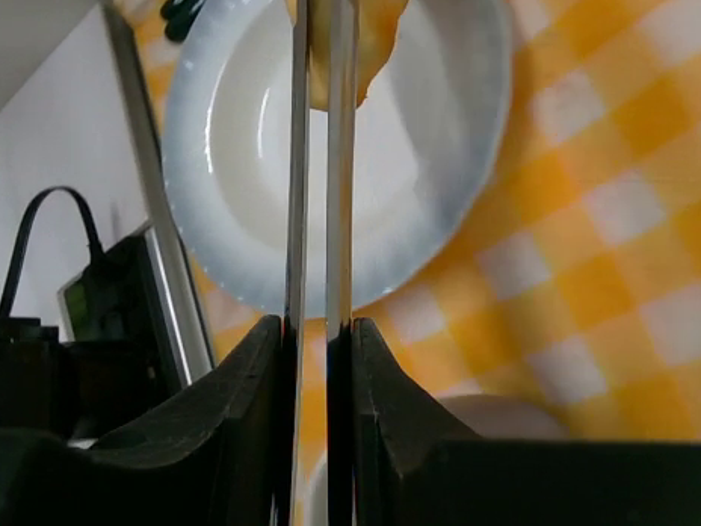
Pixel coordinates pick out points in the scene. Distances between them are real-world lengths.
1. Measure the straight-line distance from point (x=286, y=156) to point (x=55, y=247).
approximately 24.8 cm
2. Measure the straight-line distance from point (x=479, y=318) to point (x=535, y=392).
approximately 4.1 cm
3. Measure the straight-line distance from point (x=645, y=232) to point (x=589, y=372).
approximately 6.2 cm
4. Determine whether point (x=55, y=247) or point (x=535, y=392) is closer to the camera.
point (x=535, y=392)
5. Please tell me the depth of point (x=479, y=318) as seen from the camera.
approximately 27.6 cm
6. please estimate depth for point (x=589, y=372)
approximately 24.9 cm
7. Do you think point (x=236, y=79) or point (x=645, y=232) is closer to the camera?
point (x=645, y=232)
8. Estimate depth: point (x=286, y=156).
approximately 34.3 cm
